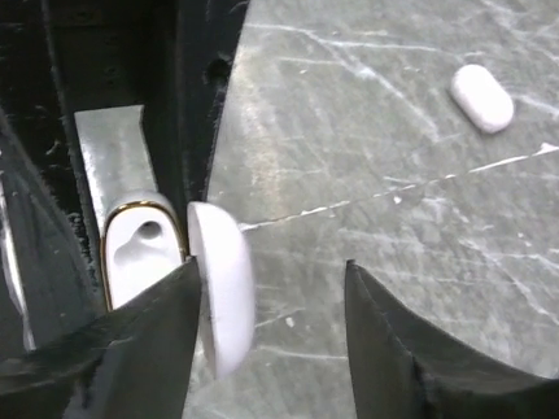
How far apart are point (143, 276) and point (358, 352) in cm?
6.7

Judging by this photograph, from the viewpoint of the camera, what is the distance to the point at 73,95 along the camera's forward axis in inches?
6.99

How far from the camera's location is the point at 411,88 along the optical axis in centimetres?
47.3

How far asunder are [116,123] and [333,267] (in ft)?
0.724

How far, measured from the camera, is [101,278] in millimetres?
153

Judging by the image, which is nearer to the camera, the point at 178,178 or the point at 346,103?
the point at 178,178

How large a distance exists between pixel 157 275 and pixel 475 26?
0.457 meters

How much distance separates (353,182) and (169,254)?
1.047 ft

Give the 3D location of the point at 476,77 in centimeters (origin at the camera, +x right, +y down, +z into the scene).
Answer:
(17.9, -12.0, 45.9)

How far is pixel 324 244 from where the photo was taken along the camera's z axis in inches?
17.23

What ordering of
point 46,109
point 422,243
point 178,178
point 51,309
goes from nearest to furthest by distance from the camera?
point 46,109, point 178,178, point 51,309, point 422,243

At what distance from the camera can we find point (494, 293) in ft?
1.477

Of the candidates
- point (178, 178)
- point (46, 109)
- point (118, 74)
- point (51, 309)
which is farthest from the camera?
point (51, 309)

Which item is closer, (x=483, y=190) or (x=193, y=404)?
(x=193, y=404)

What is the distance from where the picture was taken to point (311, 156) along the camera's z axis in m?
0.449

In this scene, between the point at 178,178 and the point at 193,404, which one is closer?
the point at 178,178

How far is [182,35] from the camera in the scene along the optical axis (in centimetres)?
13.2

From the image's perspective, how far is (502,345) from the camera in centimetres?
44.3

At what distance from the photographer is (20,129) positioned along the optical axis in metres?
0.129

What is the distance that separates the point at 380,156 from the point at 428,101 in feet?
0.238

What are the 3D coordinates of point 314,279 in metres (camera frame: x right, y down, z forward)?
(0.030, 0.059, 0.431)

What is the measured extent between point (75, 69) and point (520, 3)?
1.593 feet

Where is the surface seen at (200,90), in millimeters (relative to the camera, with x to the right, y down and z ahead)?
(-22, -34, 144)
